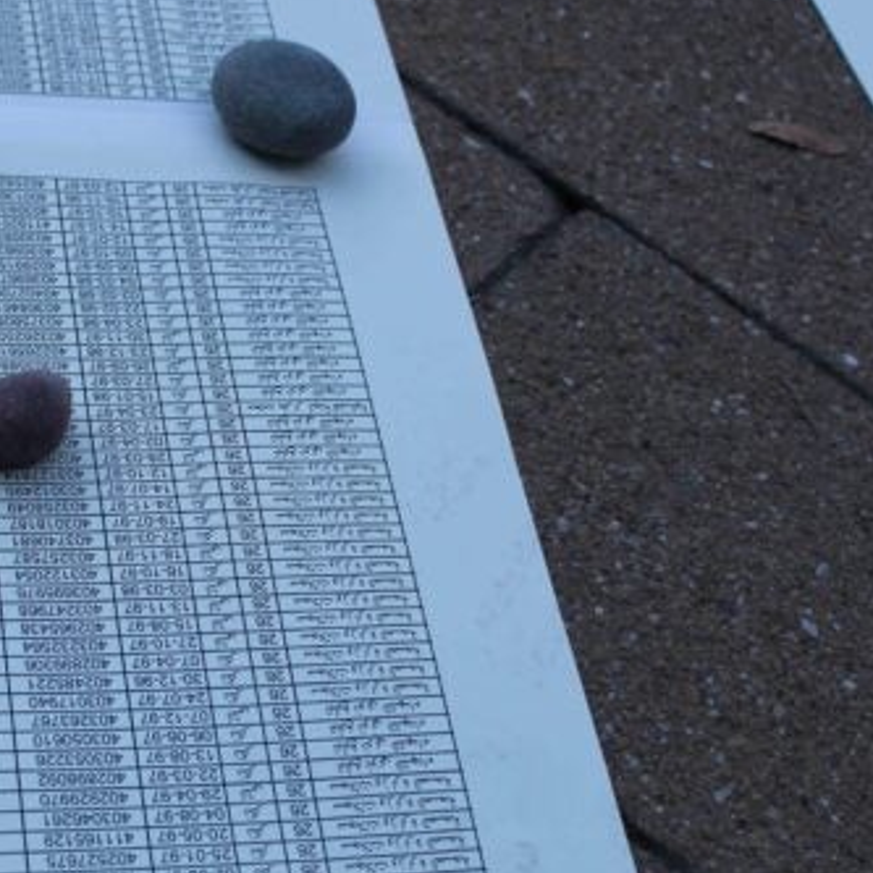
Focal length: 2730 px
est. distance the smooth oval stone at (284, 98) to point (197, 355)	8.4cm
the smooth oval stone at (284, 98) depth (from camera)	76.8cm
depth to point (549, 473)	74.0cm
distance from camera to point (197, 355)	73.6cm
